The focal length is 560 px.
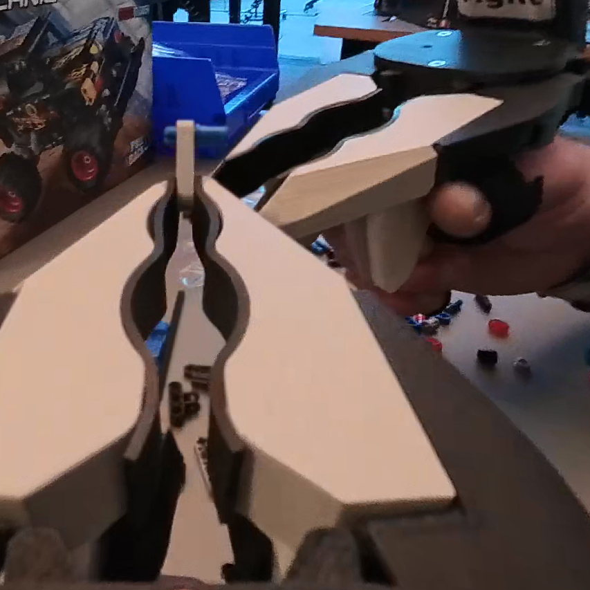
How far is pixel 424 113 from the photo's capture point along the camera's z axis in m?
0.192

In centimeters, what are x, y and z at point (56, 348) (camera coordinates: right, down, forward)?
(-3.6, 0.8, 7.9)

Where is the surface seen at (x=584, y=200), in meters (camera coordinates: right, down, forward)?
(0.112, -0.041, 0.250)

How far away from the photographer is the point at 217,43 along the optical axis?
667mm

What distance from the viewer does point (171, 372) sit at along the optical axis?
0.970 feet

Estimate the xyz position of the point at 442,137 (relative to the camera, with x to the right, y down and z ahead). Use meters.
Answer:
(0.042, -0.049, 0.175)

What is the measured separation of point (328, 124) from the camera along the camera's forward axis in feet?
0.675

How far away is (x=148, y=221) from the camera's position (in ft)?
0.358

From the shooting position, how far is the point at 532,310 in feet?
1.228

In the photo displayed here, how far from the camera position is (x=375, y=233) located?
0.624ft

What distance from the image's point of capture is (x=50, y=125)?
37.2cm

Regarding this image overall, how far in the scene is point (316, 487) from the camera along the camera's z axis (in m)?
0.069
